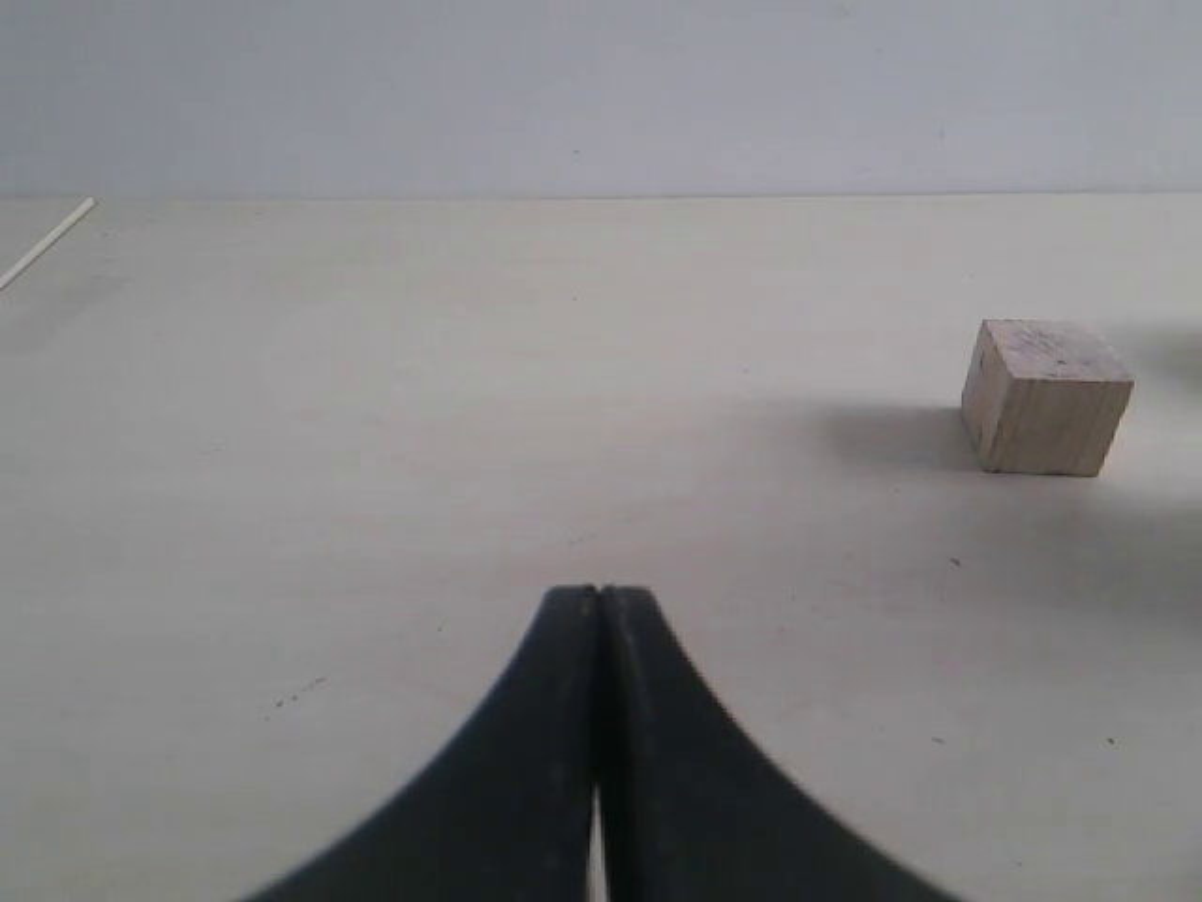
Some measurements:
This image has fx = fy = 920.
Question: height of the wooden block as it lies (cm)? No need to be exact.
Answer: approx. 5 cm

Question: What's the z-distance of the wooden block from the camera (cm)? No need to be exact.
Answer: approx. 39 cm

